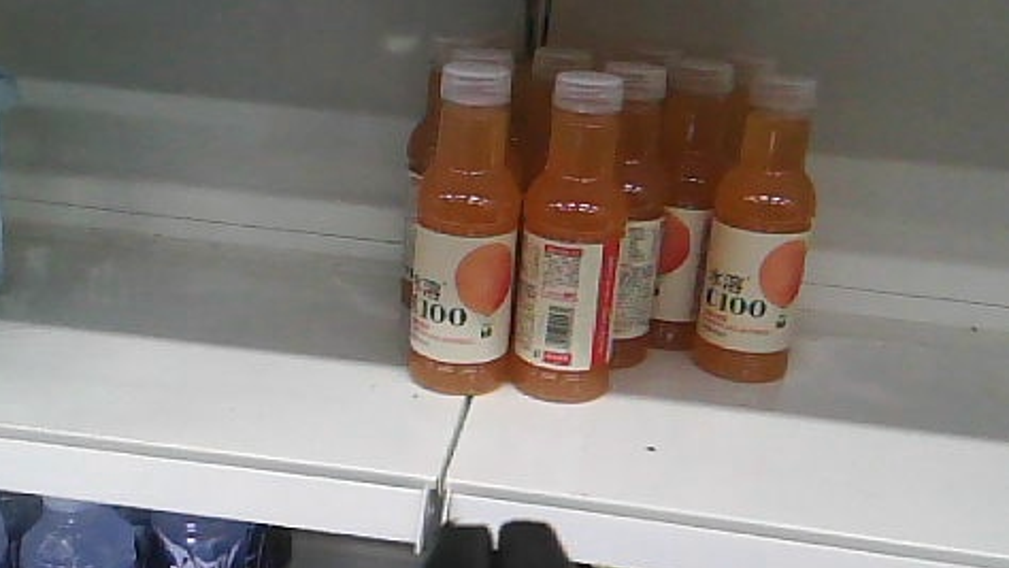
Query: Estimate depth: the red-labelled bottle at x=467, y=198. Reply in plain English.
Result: Roughly 61.3 cm from the viewpoint.
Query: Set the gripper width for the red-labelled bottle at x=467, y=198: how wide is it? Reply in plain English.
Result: My estimate is 5.8 cm.
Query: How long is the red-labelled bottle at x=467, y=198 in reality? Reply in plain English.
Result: Somewhere around 19.9 cm.
